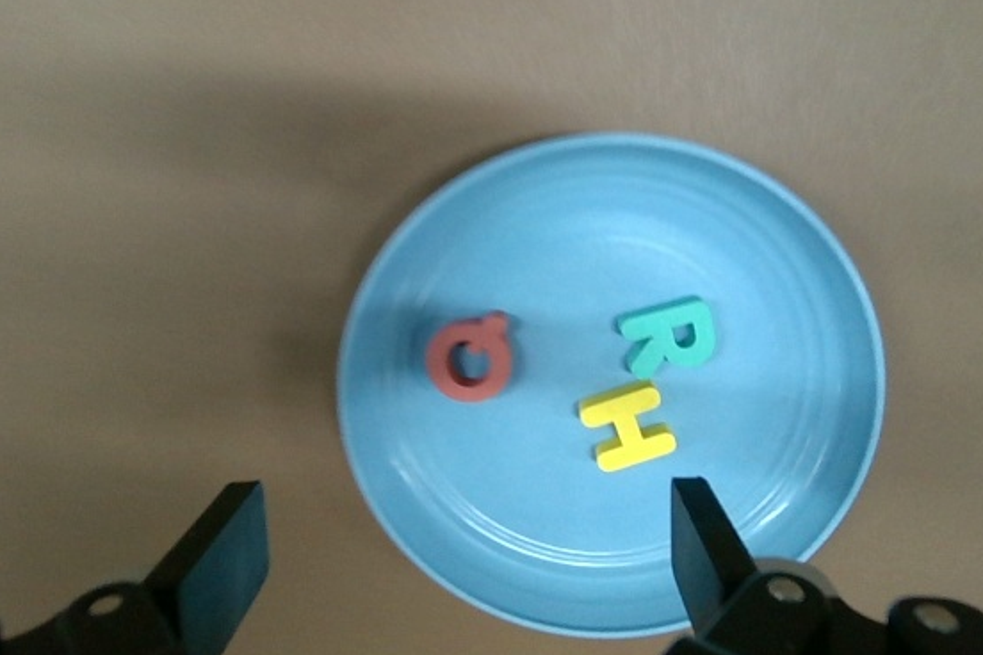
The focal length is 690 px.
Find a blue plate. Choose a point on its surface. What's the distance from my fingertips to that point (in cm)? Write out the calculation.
Where the fingertips would meet: pixel (469, 488), depth ≈ 16.4 cm
Blue plate: pixel (777, 342), depth ≈ 26.0 cm
Ahead = object depth − fingertip depth = 26.0 − 16.4 = 9.6 cm
Right of the fingertips ≈ 11.0 cm
Down from the fingertips ≈ -2.0 cm
Straight-line distance = √(ahead² + right² + down²) = √(9.6² + 11.0² + (-2.0)²) = 14.7 cm
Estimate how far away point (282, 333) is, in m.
0.274
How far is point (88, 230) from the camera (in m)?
0.267
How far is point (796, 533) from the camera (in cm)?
26.4
